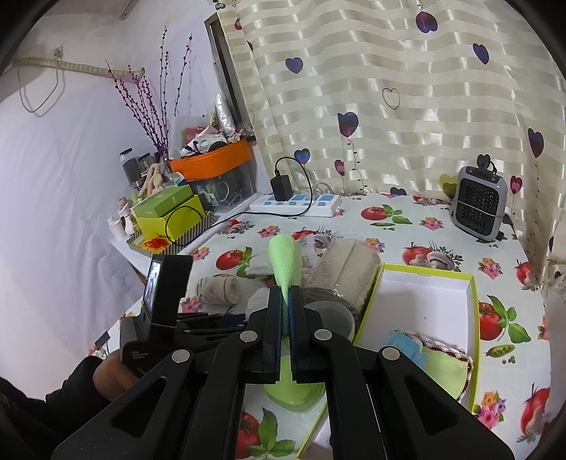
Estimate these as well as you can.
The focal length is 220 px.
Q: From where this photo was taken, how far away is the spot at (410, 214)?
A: Approx. 44.8 centimetres
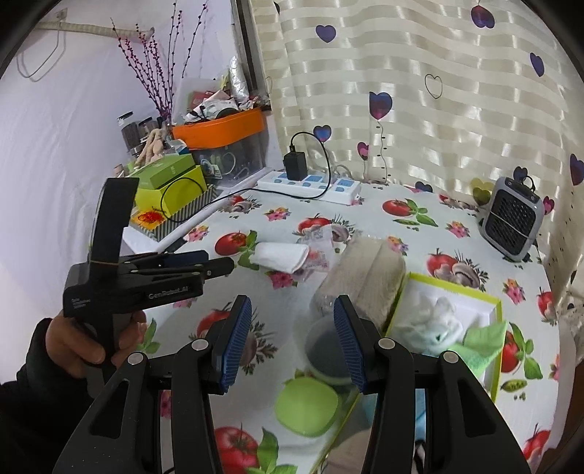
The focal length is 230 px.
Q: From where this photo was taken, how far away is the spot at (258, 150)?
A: Approx. 69.4 centimetres
